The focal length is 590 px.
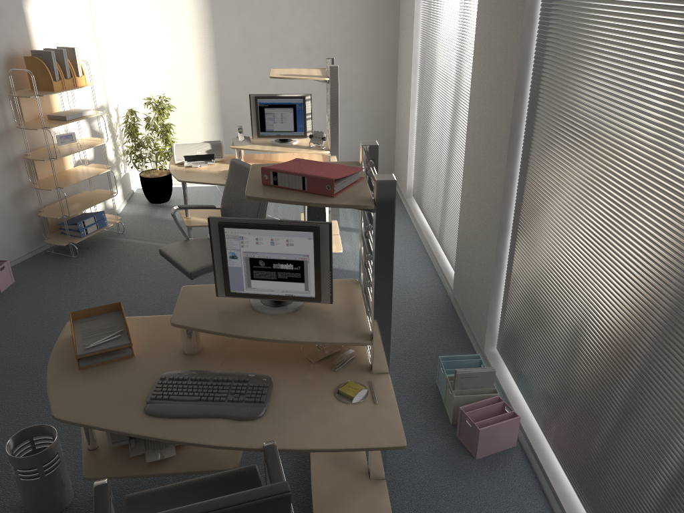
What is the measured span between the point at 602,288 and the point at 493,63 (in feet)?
5.21

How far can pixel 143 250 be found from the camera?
5.27 metres

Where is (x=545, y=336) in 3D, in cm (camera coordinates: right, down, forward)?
(102, 40, 296)

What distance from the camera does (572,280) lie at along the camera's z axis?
264 cm

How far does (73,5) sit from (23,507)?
4241mm

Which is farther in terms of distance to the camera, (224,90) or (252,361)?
(224,90)

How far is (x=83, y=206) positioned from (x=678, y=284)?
15.5 feet

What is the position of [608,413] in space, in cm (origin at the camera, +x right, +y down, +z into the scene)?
(106, 62, 236)

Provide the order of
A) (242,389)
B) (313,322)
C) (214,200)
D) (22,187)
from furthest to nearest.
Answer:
(214,200) > (22,187) > (313,322) > (242,389)

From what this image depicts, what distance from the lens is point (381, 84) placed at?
6.52 meters

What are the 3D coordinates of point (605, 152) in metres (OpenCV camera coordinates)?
(1.03, -0.41, 2.31)

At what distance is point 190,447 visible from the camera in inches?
106

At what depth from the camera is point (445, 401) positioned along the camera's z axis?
3341mm

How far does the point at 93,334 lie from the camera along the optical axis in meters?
2.58

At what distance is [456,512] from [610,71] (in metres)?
1.99

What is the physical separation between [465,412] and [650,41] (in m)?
1.93

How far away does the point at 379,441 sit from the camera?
2.09m

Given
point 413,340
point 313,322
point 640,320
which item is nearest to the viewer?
point 640,320

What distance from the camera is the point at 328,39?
6.27 meters

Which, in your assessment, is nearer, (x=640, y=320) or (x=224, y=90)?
(x=640, y=320)

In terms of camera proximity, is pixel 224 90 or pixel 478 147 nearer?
pixel 478 147

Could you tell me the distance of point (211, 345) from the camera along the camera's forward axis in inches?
104

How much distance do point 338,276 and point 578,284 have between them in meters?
2.45
